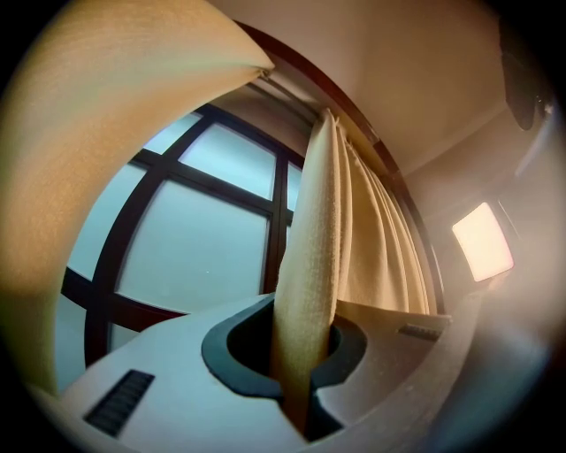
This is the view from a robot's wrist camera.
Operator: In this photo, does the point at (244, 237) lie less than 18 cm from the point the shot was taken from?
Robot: no
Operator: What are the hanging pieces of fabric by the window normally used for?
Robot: They are normally drawn across a window to block light and give privacy.
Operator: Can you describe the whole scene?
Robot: The camera looks up at a window with dark frames and bluish panes, with beige fabric hanging on both sides. A pale gripper with dark jaws is at the bottom, around the edge of a curtain. A bright, roughly rectangular light glows on the right, and the corners of the fisheye image are dark.
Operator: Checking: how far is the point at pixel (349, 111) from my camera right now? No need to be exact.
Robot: 50 cm
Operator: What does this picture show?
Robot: It shows a fisheye view of beige curtains hanging by a dark-framed window, with a pale gripper holding the edge of one curtain.
